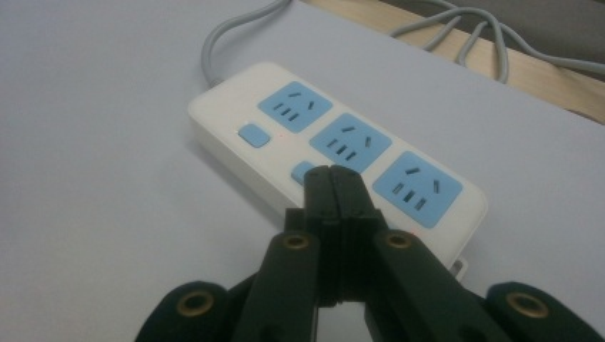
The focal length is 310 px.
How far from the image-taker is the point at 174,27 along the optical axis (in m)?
0.29

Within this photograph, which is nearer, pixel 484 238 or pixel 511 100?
pixel 484 238

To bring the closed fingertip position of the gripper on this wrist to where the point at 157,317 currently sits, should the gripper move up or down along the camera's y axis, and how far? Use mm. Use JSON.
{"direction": "down", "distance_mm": 19}

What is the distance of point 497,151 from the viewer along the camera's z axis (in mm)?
208

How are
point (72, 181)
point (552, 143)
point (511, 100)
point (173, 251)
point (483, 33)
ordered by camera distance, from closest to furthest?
1. point (173, 251)
2. point (72, 181)
3. point (552, 143)
4. point (511, 100)
5. point (483, 33)

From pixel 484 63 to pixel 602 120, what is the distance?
10.5 centimetres

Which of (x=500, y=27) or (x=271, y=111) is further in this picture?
(x=500, y=27)

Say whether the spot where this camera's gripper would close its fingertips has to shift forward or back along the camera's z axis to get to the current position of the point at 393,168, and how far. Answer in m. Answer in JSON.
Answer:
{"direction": "forward", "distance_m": 0.047}

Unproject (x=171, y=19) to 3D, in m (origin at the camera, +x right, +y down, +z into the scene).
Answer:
(-0.127, -0.148, 0.301)

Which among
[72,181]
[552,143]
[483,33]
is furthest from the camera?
[483,33]

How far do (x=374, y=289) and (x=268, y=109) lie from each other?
135 mm

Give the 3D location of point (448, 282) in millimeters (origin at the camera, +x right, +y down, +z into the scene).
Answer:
(27, 21, 57)

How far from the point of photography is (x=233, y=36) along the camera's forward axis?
0.936 feet

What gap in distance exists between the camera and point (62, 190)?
0.18 m

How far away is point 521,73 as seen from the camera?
0.29 meters

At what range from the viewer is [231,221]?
17.4 cm

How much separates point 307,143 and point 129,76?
0.570 feet

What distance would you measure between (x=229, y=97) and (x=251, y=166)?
0.06m

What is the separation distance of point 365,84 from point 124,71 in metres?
0.20

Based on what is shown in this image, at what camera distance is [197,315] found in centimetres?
5.4

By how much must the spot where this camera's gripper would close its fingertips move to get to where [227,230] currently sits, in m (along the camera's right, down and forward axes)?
(-0.050, 0.026, 0.059)

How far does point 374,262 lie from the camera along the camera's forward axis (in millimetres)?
72

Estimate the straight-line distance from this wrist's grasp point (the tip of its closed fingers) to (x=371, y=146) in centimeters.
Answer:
6.6

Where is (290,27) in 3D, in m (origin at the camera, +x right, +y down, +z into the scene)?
(-0.011, -0.137, 0.295)

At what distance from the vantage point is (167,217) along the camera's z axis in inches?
6.90

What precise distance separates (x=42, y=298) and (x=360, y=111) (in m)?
0.21

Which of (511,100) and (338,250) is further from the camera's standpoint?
(511,100)
